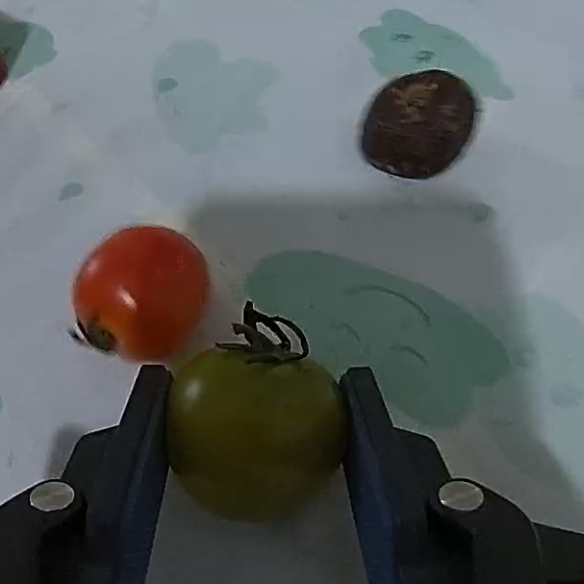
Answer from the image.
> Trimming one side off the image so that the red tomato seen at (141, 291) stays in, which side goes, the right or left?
Right
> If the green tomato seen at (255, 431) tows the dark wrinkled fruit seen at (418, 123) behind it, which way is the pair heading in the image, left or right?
Left
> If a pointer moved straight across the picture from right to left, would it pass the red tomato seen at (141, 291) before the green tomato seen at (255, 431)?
No
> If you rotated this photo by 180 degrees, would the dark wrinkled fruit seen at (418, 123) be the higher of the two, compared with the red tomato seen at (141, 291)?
No
